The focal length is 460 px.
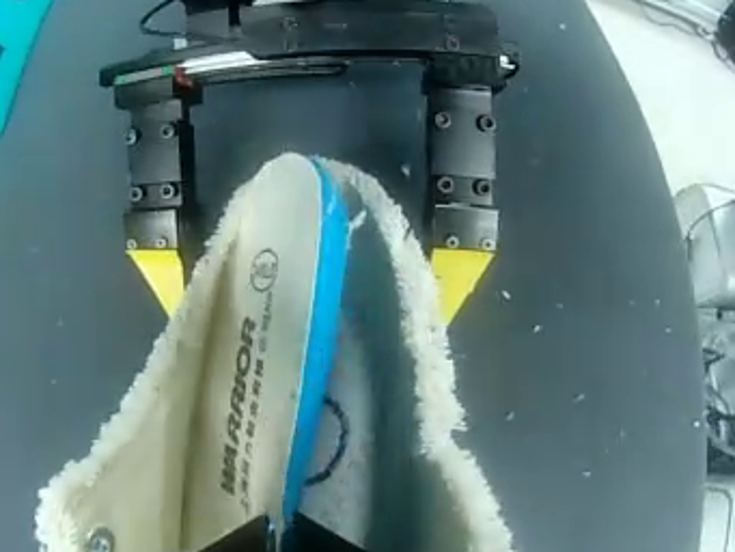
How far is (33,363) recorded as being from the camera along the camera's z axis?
19.8cm

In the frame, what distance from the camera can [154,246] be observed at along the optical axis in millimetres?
157

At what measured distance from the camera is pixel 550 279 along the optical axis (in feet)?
0.668

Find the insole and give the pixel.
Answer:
[268,333]

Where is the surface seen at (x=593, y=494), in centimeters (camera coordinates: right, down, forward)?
(10.3, 8.6, 16.4)

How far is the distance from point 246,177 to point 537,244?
15.0 centimetres

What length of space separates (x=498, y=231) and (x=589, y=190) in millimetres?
64

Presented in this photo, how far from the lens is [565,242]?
0.211m

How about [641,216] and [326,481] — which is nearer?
[326,481]

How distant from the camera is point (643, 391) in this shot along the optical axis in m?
0.181

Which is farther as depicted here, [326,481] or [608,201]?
[608,201]

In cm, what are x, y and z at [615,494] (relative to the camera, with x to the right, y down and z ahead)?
(11.5, 8.7, 16.3)

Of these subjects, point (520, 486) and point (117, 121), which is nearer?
point (520, 486)

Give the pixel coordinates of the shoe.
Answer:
[436, 410]

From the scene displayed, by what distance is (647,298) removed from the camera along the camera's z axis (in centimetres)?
19.9

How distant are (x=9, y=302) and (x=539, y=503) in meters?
0.305

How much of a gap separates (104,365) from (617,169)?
0.296 meters

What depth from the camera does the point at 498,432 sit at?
177 millimetres

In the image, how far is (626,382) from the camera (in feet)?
0.600
